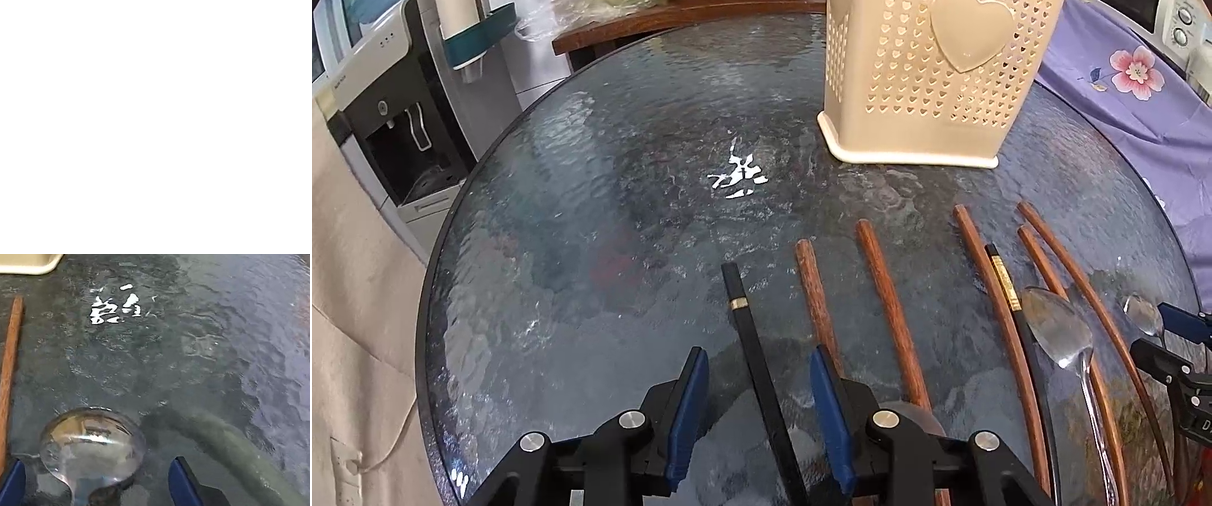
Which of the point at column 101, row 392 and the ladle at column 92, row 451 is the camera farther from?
point at column 101, row 392
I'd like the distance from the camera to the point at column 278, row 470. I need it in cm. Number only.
14.0
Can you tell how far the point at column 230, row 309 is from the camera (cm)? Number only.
21.7
